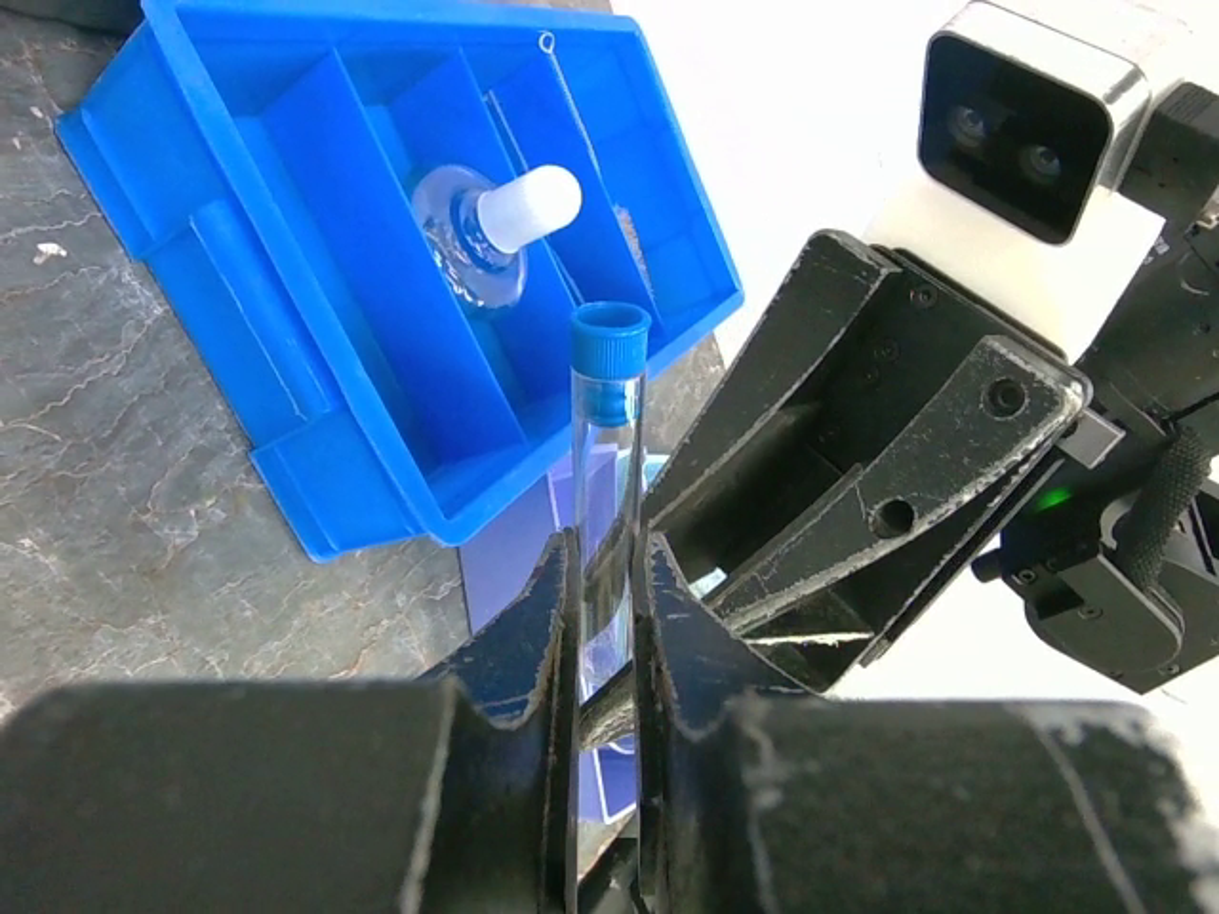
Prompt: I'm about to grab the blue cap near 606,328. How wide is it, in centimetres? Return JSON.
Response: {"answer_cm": 1.2}

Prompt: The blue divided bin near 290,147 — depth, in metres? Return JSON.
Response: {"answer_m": 0.326}

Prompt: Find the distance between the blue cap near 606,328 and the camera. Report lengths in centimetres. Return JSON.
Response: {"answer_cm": 11.6}

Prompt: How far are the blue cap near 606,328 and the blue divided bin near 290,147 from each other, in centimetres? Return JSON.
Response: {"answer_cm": 28.0}

